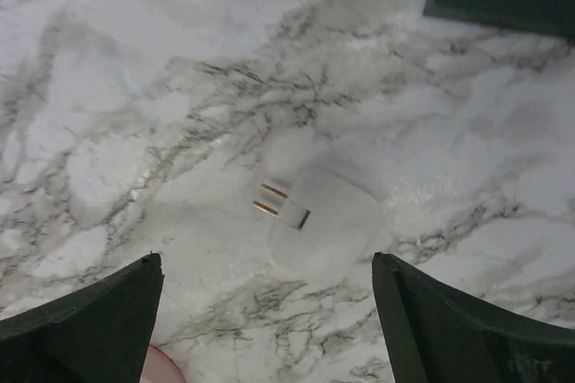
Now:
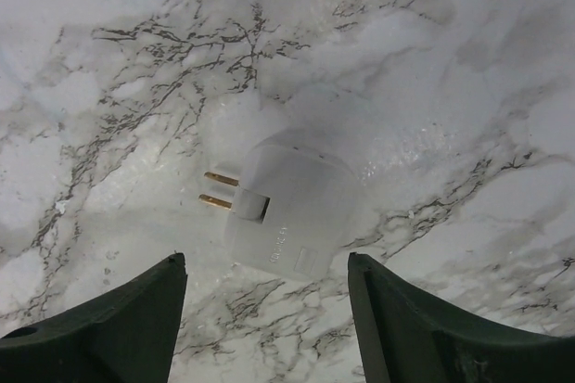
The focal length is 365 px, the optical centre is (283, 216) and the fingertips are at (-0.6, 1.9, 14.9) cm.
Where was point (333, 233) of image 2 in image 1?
[355, 248]
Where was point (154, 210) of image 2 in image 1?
[211, 209]
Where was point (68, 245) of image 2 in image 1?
[132, 226]
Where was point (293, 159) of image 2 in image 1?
[333, 183]
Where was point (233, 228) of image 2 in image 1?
[276, 232]
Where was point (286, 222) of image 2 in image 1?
[320, 233]
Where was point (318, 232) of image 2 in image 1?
[344, 245]
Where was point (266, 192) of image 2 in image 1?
[308, 206]
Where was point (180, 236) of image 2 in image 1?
[228, 232]
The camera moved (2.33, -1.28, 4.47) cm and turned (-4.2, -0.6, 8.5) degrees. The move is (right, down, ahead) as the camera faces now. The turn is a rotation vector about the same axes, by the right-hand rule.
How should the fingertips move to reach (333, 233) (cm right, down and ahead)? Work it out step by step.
Match in image 1: (355, 248)
Lens distortion: small
Without the rotation = (355, 248) rotated by (4.2, 0.6, -8.5) degrees = (361, 210)
Shift in x = 361 - 333 = 28 px
Pixels from centre = 361 - 283 = 78 px
Depth = (focal length × move right - pixels from centre × move ahead) / shift = (365 × 2.33 - 78 × 4.47) / 28 = (850.45 - 348.66) / 28 = 501.79 / 28 = 17.9 cm
Right of the camera = (x - centre x) × depth / focal length = (333 - 283) × 17.9 / 365 = 2.5 cm
Down from the camera = (y - centre y) × depth / focal length = (233 - 216) × 17.9 / 365 = 0.8 cm
From the fingertips = (right, down, depth) - fingertips = (2.5, 0.8, 17.9) - (-0.6, 1.9, 14.9) = (3.1, -1.1, 3.0) cm
Is that point where the fingertips would close? no
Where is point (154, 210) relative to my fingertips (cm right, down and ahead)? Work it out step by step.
Match in image 1: (211, 209)
Lens distortion: small
Without the rotation = (211, 209) rotated by (4.2, 0.6, -8.5) degrees = (213, 193)
Shift in x = 213 - 154 = 59 px
Pixels from centre = 213 - 283 = -70 px
Depth = (focal length × move right - pixels from centre × move ahead) / shift = (365 × 2.33 - (-70) × 4.47) / 59 = (850.45 - (-312.9)) / 59 = 1163.35 / 59 = 19.7 cm
Right of the camera = (x - centre x) × depth / focal length = (154 - 283) × 19.7 / 365 = -7.0 cm
Down from the camera = (y - centre y) × depth / focal length = (210 - 216) × 19.7 / 365 = -0.3 cm
From the fingertips = (right, down, depth) - fingertips = (-7.0, -0.3, 19.7) - (-0.6, 1.9, 14.9) = (-6.4, -2.2, 4.8) cm
Is that point where the fingertips would close? no
